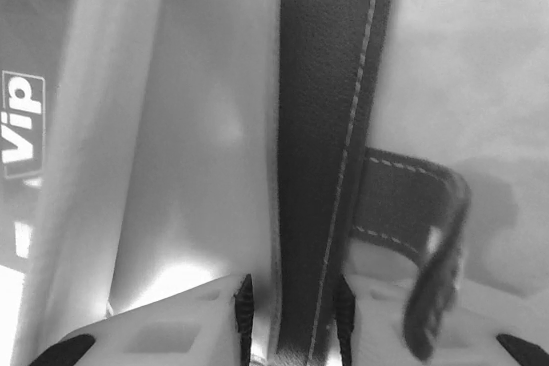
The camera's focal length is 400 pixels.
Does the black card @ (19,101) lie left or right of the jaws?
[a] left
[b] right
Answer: a
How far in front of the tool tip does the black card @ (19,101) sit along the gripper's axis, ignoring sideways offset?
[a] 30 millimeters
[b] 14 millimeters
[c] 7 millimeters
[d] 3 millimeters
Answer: a
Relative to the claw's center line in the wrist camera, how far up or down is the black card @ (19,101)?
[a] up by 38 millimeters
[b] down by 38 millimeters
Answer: a
